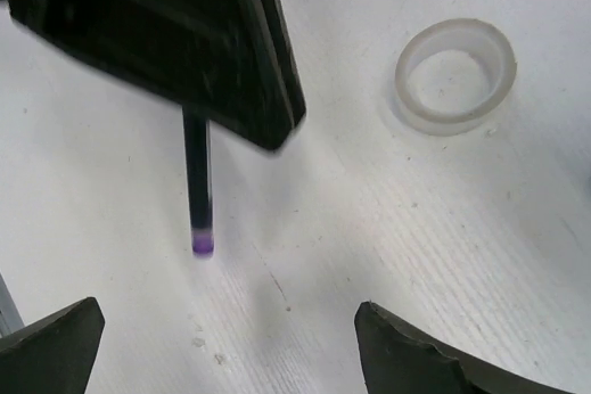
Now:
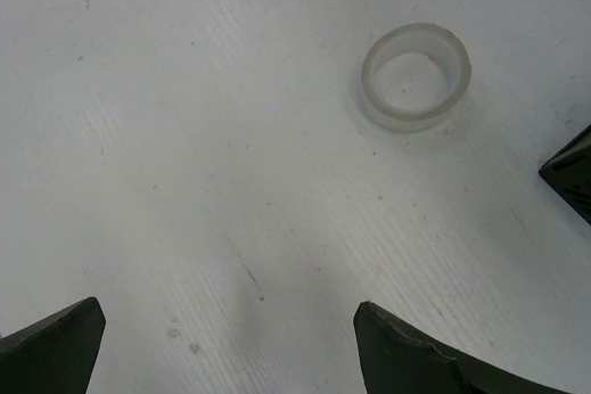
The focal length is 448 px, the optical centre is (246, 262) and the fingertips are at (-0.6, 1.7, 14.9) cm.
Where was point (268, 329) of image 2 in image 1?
[294, 341]
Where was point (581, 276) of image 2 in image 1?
out of view
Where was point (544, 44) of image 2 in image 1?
out of view
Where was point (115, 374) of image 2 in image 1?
[140, 382]
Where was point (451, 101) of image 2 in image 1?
[493, 101]
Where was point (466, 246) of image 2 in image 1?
[509, 258]
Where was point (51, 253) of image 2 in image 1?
[79, 258]
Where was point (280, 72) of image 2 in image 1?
[310, 74]
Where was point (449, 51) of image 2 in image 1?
[492, 48]
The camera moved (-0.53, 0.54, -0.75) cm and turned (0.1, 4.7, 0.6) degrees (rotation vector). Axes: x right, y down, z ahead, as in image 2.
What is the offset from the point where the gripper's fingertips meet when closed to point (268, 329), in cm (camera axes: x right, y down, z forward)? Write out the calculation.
Match in image 1: (294, 341)
Lens distortion: small
Without the rotation = (294, 341) rotated by (-0.1, -4.7, -0.6) degrees = (258, 341)
Parallax in y = 341 - 329 = 12 px
Pixels from centre = 341 - 262 = 79 px
Depth = (focal length × move down - pixels from centre × move ahead) / parallax = (448 × 0.54 - 79 × (-0.75)) / 12 = (241.92 - (-59.25)) / 12 = 301.17 / 12 = 25.1 cm
Right of the camera = (x - centre x) × depth / focal length = (268 - 246) × 25.1 / 448 = 1.2 cm
Down from the camera = (y - centre y) × depth / focal length = (329 - 262) × 25.1 / 448 = 3.8 cm
From the fingertips = (right, down, depth) - fingertips = (1.2, 3.8, 25.1) - (-0.6, 1.7, 14.9) = (1.8, 2.1, 10.2) cm
Is that point where the fingertips would close? no
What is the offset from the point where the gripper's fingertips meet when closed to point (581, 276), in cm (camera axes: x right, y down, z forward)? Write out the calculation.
Match in image 1: out of view, so can't triangulate
Estimated depth ≈ 21.6 cm
Right of the camera ≈ 16.4 cm
Down from the camera ≈ 0.6 cm
From the fingertips = (right, down, depth) - fingertips = (16.4, 0.6, 21.6) - (-0.6, 1.7, 14.9) = (17.0, -1.1, 6.7) cm
Is that point where the fingertips would close? no
